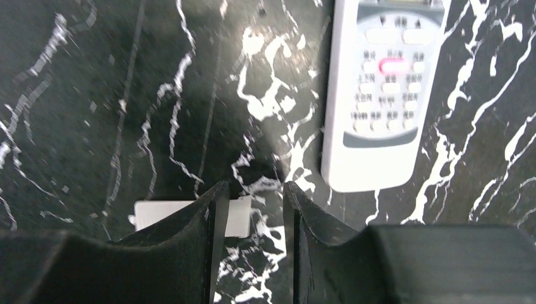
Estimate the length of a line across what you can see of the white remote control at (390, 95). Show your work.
True size ≈ 5.4 cm
Edges: (328, 90), (429, 99)
Apparent size = √((429 - 328)² + (99 - 90)²) = 101 px
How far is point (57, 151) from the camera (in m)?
0.13
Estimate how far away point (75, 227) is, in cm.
14.2
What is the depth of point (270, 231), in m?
0.17
